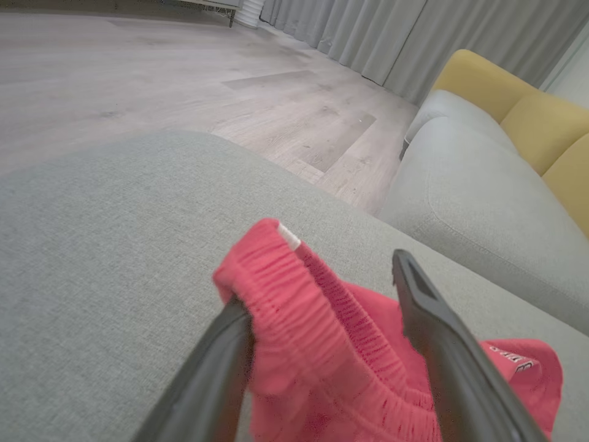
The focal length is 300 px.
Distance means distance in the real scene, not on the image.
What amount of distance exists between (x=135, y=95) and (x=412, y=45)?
307.8 cm

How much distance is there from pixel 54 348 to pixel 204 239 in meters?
0.12

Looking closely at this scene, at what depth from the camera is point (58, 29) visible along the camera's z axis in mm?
1447

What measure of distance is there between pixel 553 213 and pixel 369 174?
80.4cm

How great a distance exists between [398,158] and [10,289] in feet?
6.00

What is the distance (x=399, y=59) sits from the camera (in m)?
3.29

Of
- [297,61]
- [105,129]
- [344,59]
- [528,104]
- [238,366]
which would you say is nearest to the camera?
[238,366]

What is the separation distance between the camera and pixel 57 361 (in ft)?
0.54

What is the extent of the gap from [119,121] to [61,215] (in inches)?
37.92

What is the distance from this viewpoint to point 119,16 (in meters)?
1.85

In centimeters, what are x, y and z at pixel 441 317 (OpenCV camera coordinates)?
(3.7, 2.4, 7.0)

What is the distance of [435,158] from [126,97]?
1.12 metres

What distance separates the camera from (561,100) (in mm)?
1571

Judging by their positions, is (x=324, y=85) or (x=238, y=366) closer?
(x=238, y=366)

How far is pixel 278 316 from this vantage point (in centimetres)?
8.1

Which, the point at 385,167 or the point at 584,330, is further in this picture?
the point at 385,167

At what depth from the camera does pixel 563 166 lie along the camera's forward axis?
1.17 metres

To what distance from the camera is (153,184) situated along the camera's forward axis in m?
0.30

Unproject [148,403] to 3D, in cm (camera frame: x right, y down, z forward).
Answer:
(-7.6, 9.5, 15.8)

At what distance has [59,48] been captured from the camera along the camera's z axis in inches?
51.43

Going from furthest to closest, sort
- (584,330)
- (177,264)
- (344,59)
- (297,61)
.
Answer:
(344,59) > (297,61) > (584,330) > (177,264)

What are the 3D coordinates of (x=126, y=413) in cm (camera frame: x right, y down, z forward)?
(-8.4, 9.6, 15.3)

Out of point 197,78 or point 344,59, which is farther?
point 344,59
